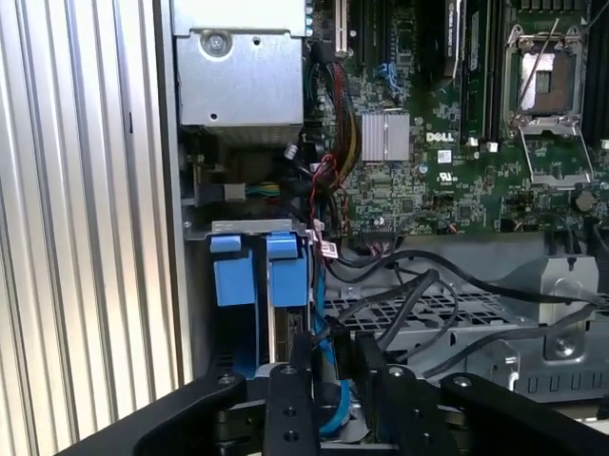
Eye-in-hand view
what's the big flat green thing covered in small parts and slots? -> that's the computer's motherboard.
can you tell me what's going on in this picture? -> a black gripper is reaching over an opened-up computer, with its circuit board, cables and metal casing exposed.
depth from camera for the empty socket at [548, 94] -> around 35 centimetres
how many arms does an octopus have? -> eight arms
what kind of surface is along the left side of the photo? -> it's a pale, ridged surface that looks like corrugated metal.
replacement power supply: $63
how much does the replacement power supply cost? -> it costs $63.
